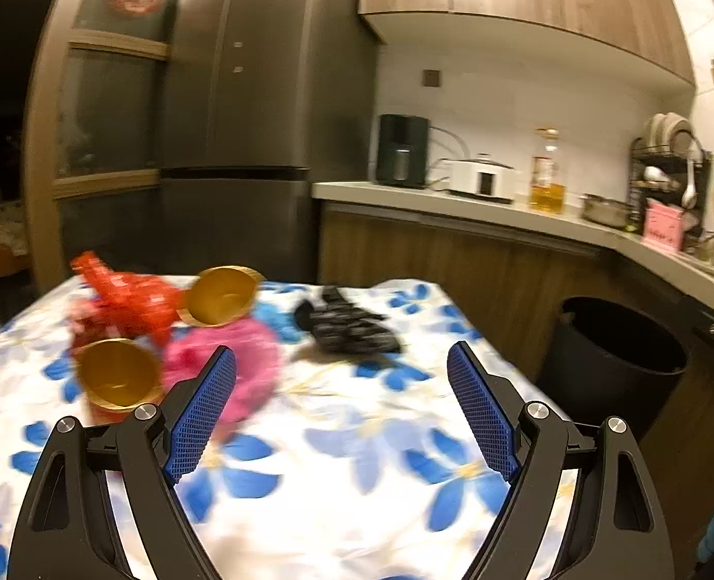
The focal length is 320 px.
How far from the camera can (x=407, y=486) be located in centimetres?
20.0

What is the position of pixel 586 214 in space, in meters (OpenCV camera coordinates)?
(0.963, -0.293, 1.015)

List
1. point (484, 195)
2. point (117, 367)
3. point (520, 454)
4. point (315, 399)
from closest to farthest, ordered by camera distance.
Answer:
point (520, 454) → point (117, 367) → point (315, 399) → point (484, 195)

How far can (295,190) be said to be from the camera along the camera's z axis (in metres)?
0.87

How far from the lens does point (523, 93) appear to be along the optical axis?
42.01 inches

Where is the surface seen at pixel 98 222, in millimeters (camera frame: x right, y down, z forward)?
(-1023, -246, 901)

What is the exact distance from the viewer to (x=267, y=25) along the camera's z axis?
27.35 inches

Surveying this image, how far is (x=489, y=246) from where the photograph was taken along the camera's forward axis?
2.803 ft

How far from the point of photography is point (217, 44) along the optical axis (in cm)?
76.8

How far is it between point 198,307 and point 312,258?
30.46 inches

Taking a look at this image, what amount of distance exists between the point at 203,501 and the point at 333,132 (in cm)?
110.2

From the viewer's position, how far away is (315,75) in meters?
0.79

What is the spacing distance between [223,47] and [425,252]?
99.4 centimetres

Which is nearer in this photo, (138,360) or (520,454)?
(520,454)

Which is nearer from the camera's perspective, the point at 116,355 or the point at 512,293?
the point at 116,355

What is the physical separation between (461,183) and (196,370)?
107.3 centimetres

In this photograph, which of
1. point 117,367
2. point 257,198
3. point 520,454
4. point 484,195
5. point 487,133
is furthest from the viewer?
point 487,133

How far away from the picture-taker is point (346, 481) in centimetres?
19.9

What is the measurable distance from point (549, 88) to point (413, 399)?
4.932 ft

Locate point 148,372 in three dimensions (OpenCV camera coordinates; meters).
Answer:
(-0.144, 0.061, 0.176)

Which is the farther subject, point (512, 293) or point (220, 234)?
point (220, 234)

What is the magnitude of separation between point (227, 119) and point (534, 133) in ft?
4.19

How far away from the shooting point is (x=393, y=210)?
922mm
